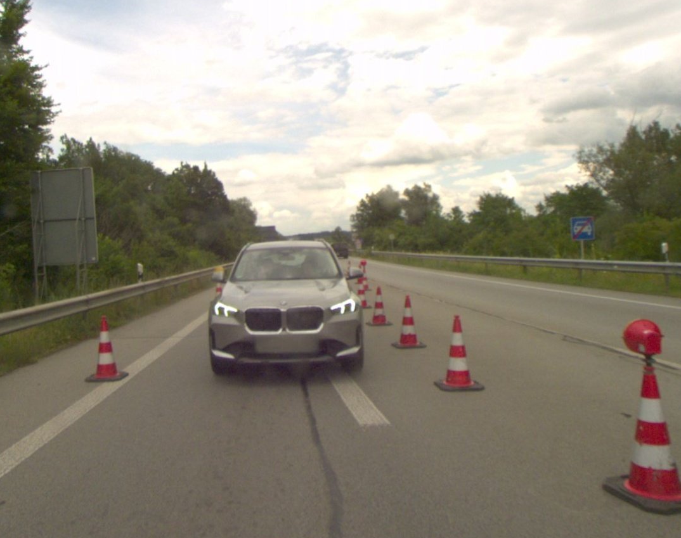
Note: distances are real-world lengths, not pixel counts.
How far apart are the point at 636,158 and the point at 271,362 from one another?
45919 millimetres

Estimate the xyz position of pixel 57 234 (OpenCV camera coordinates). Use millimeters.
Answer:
(-7227, -865, 13811)

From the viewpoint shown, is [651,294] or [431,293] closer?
[651,294]

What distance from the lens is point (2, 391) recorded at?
6760 mm

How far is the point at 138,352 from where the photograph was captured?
30.1ft

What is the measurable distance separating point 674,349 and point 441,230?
64.1 metres

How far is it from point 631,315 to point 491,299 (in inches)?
174

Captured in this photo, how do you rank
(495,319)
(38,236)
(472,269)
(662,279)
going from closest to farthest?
(495,319)
(38,236)
(662,279)
(472,269)

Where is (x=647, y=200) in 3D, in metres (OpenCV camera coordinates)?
(21.78, -5.01, 44.59)

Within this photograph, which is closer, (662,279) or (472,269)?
(662,279)

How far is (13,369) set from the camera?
767cm

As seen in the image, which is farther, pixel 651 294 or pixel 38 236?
pixel 651 294

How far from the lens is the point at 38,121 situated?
521 inches

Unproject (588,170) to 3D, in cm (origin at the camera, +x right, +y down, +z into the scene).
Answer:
(1973, -806, 4966)

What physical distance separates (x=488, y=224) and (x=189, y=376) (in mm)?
59770

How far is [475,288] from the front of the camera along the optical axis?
19850 millimetres

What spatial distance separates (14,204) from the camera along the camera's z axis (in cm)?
1541

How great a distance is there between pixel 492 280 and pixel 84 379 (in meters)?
18.3

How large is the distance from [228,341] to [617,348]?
19.6ft

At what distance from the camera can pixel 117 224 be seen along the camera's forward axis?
2556cm

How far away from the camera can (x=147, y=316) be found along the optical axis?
14.1 m

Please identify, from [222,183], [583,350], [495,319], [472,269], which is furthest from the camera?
[222,183]

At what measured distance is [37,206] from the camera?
1374 cm
